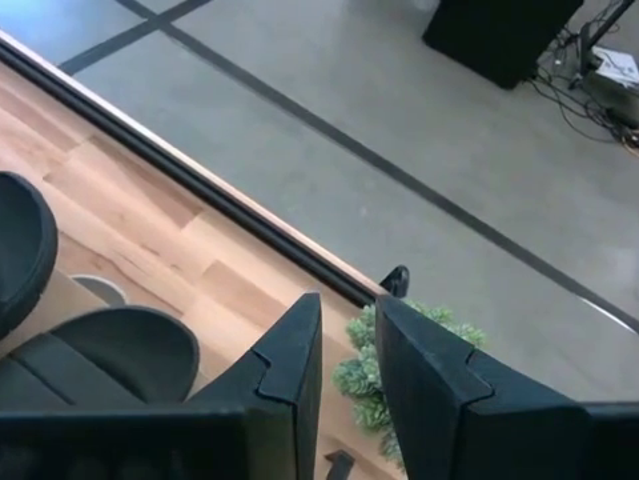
Say the depth of the spot at (555,332). (Unit: m) Leave out the unit. 1.72
Estimate the camera's range to the spot at (233,163). (Unit: m) Leave out the unit. 1.70
which one is more distant the spot at (232,74) or the spot at (293,295) spot at (232,74)
Distance of the spot at (582,224) from camera < 1 metre? Write 1 for yes and 0 for no. 0
